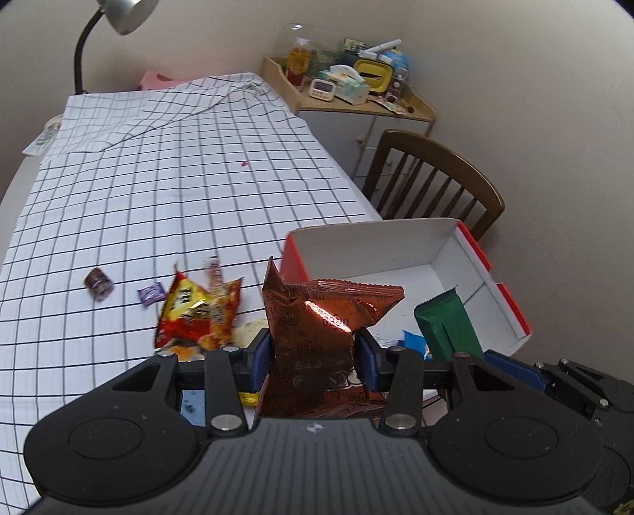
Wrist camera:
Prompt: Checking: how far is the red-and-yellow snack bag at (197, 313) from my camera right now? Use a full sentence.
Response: The red-and-yellow snack bag at (197, 313) appears at a camera distance of 296 millimetres.

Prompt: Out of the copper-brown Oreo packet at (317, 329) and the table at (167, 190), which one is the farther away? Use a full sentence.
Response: Between the copper-brown Oreo packet at (317, 329) and the table at (167, 190), the one lying at greater depth is the table.

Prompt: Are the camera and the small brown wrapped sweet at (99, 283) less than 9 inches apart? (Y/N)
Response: N

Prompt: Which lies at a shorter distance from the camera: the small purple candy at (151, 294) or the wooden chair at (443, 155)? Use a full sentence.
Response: Between the small purple candy at (151, 294) and the wooden chair at (443, 155), the one that comes first in depth is the small purple candy.

